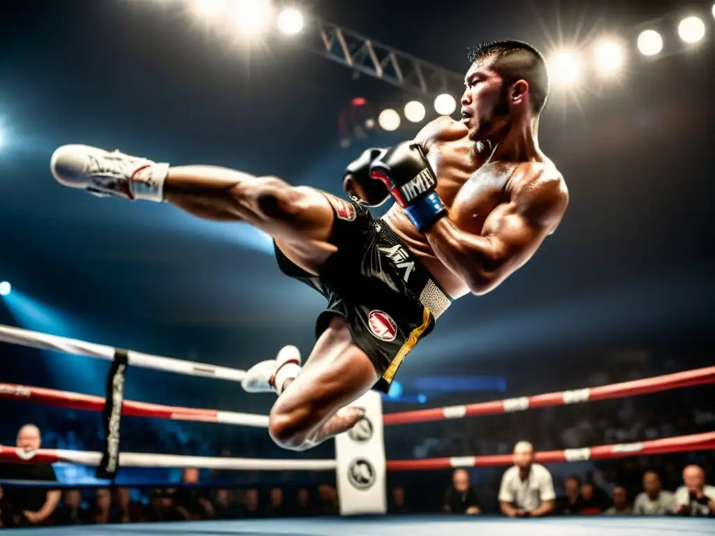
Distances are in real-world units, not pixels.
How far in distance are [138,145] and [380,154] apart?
5873 millimetres

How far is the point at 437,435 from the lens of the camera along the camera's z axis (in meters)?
6.89

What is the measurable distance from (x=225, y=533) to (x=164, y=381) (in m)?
5.77

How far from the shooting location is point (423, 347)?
30.1 ft

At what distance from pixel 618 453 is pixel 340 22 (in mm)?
4005

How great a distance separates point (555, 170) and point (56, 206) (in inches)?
266

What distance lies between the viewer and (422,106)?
5.72 metres

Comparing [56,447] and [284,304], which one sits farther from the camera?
[284,304]

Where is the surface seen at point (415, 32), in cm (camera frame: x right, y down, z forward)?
(50, -206, 543)

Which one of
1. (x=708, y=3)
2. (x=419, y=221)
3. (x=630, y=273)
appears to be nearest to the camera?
(x=419, y=221)

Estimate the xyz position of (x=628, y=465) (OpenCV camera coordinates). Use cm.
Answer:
(209, 153, 480)

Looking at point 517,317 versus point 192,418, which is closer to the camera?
point 192,418

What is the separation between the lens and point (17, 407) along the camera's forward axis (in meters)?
6.11

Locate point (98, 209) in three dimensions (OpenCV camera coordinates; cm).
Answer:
(-299, -68, 717)

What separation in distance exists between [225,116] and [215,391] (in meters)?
3.26

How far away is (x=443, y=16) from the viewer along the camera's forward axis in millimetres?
5336

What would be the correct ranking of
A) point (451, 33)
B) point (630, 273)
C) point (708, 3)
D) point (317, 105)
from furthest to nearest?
point (630, 273) → point (317, 105) → point (451, 33) → point (708, 3)

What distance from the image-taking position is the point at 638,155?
6.26 metres

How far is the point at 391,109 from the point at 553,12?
5.35 feet

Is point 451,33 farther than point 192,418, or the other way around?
point 451,33

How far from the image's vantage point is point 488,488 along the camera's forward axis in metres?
5.77

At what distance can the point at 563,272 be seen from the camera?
8.08m

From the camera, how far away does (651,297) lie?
852cm
